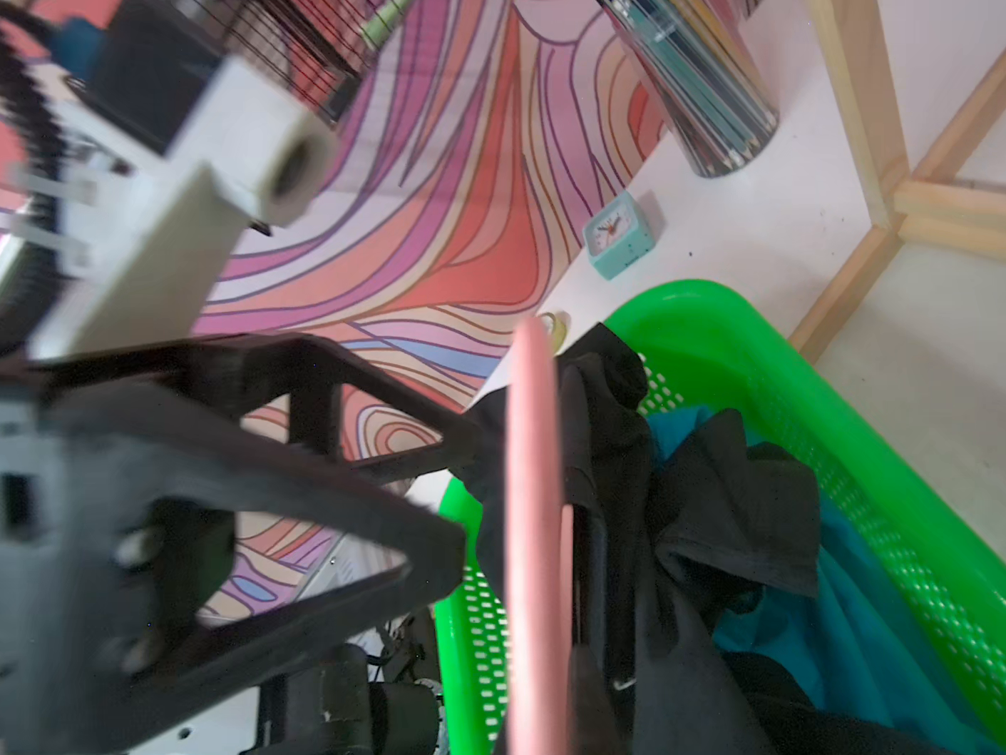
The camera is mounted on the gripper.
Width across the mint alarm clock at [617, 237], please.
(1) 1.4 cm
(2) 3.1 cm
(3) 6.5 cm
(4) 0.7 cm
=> 3
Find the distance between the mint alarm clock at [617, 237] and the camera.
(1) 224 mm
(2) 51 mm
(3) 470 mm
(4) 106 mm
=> 3
